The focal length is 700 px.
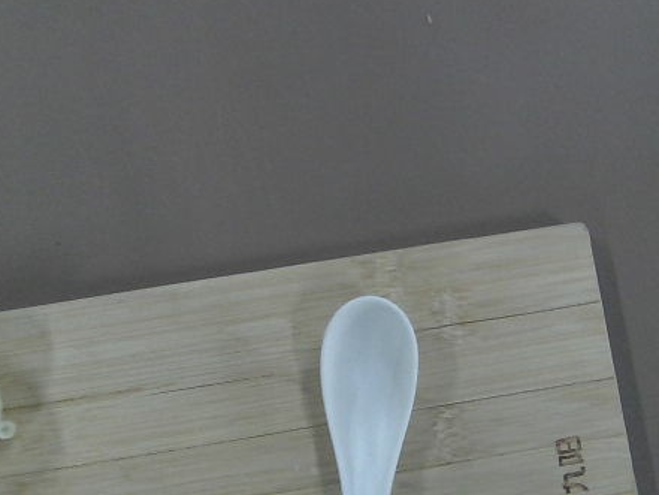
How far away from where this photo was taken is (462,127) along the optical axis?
29.6cm

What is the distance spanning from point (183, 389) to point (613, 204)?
0.630 ft

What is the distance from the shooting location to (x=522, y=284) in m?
0.270

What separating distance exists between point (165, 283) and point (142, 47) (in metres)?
0.101

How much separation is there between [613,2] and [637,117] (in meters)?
0.053

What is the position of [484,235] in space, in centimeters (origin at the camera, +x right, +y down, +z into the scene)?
(6.5, -0.5, 28.9)

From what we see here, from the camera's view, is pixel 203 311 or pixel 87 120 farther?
pixel 87 120

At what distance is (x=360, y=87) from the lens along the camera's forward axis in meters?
0.299

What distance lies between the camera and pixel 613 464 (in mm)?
258

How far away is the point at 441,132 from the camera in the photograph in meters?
0.296

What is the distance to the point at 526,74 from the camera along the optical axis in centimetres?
29.9

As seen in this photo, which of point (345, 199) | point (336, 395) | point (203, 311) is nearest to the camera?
point (336, 395)

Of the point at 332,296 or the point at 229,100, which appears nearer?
the point at 332,296

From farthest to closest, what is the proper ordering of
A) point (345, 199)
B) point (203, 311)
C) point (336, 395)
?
point (345, 199)
point (203, 311)
point (336, 395)

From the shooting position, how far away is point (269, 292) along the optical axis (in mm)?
271

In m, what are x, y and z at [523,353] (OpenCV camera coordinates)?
(0.076, 0.041, 0.265)

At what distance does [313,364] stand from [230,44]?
0.140 m

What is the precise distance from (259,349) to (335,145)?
9.1 centimetres

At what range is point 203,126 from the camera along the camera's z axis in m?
0.298

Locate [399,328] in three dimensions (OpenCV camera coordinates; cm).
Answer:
(2.6, 3.0, 25.4)

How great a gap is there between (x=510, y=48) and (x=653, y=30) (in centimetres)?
6.5

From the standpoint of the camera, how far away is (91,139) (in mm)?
297

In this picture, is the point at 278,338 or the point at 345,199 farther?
the point at 345,199
